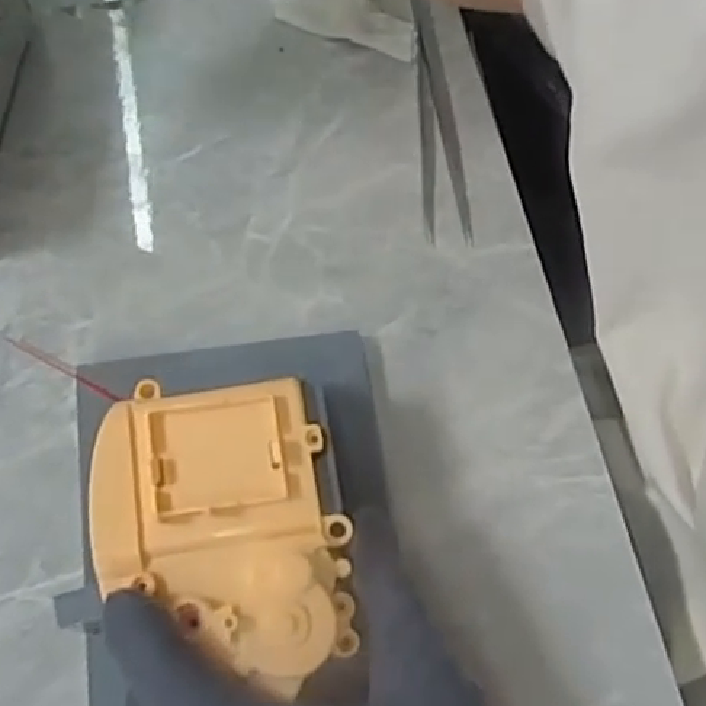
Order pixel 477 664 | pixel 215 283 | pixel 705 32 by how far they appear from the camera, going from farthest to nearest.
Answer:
1. pixel 215 283
2. pixel 477 664
3. pixel 705 32

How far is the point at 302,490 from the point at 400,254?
0.129m

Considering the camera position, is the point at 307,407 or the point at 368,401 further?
the point at 368,401

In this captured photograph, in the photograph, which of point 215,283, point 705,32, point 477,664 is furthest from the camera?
point 215,283

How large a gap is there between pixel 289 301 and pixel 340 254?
0.030m

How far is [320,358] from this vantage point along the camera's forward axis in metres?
0.332

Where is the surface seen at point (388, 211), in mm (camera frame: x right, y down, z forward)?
(15, -60, 365)

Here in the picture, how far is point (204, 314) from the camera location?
1.121 feet

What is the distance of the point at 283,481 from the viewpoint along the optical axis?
10.37 inches

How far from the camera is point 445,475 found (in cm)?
32.8

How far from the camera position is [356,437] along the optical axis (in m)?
0.323

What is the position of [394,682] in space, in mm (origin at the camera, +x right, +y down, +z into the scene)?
(11, 91, 248)

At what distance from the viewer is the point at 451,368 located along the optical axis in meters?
0.342

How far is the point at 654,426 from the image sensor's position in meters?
0.336

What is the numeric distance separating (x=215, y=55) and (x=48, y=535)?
8.70 inches

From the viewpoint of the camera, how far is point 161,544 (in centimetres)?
26.0

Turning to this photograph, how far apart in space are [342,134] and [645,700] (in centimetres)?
24.7

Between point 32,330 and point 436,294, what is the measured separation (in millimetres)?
162

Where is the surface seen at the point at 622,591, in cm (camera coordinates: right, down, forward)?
(9.5, 8.4, 31.7)

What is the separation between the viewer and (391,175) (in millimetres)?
369

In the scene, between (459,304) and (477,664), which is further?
(459,304)

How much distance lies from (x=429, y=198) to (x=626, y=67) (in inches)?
4.75
